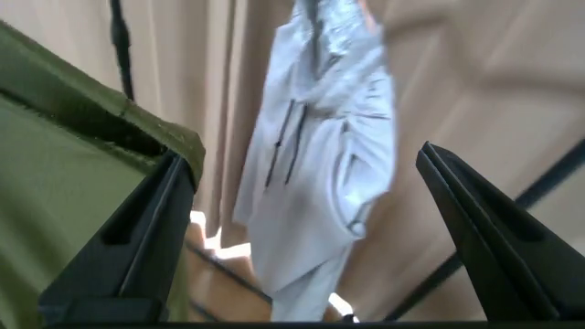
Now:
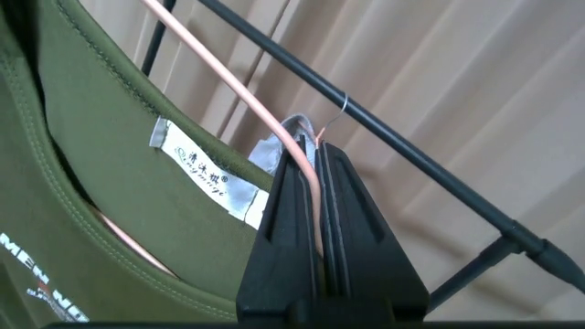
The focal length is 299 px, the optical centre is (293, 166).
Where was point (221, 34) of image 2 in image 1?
out of view
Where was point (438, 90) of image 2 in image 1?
out of view
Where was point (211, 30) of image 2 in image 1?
out of view
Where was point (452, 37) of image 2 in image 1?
out of view
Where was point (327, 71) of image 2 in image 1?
out of view
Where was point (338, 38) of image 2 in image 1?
out of view
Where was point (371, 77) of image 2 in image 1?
out of view
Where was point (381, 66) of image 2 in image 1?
out of view
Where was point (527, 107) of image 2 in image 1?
out of view
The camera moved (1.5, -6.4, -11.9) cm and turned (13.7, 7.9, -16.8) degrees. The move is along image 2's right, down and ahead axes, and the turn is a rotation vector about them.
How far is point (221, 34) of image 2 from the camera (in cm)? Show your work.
Match in image 1: out of view, so can't triangulate
Depth by eye ≈ 78.3 cm
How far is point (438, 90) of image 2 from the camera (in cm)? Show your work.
Match in image 1: out of view, so can't triangulate
Depth by eye ≈ 56.7 cm
